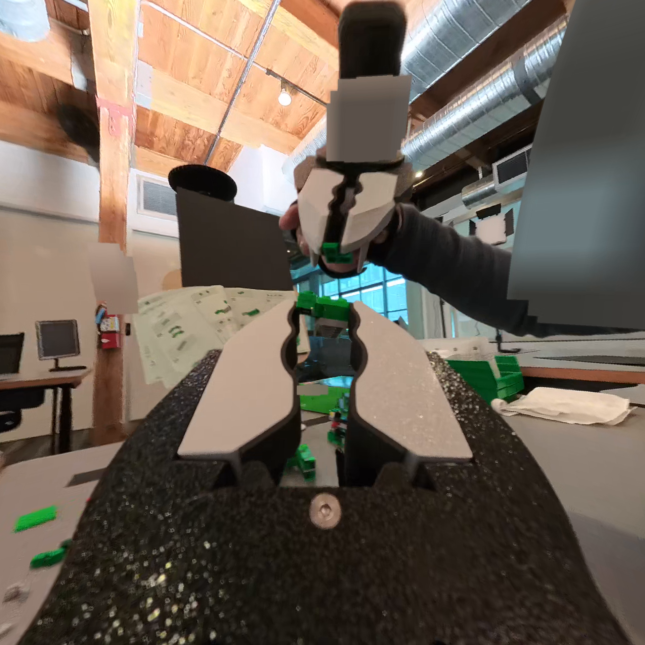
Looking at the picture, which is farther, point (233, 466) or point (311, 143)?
point (311, 143)

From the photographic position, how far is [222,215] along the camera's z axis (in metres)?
0.711

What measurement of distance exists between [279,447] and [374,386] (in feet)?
0.103

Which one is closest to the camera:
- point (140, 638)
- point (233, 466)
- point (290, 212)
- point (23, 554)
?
point (140, 638)

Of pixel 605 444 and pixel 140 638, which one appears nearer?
pixel 140 638

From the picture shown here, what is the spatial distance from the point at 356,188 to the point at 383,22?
0.098 metres

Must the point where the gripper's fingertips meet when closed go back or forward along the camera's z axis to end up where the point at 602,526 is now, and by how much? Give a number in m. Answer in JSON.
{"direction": "forward", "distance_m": 0.132}

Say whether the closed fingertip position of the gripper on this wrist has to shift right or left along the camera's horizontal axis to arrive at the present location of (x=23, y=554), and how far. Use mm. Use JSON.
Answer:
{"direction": "left", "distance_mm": 293}

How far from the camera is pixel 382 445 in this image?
6.7 cm

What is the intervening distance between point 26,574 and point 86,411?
142.94 inches

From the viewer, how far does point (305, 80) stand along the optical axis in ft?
8.831

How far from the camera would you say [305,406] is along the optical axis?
0.790 meters

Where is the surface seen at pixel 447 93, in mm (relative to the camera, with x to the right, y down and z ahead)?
(1352, -2470, 2915)

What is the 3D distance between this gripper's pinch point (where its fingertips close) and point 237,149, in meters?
4.267

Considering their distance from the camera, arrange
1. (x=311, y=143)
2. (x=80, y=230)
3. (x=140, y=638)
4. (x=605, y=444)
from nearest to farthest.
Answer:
(x=140, y=638)
(x=605, y=444)
(x=311, y=143)
(x=80, y=230)

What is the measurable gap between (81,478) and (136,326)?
0.848 feet

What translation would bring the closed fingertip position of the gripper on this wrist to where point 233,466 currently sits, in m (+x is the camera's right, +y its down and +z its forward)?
(-0.021, 0.042, -0.081)

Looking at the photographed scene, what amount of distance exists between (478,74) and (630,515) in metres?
3.832

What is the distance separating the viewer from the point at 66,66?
2.118m

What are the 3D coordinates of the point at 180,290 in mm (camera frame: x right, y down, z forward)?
(-296, -67, 566)

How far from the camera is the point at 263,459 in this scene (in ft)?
0.222

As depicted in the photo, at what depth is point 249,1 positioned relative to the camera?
5.922 ft

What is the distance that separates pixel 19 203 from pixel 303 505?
441.4 centimetres

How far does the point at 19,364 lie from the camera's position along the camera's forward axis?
75.87 inches

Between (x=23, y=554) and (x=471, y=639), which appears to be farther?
(x=23, y=554)

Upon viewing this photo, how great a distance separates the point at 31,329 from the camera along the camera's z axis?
9.255 feet

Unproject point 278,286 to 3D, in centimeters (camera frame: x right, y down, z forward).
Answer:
(-11.8, -9.7, 73.5)
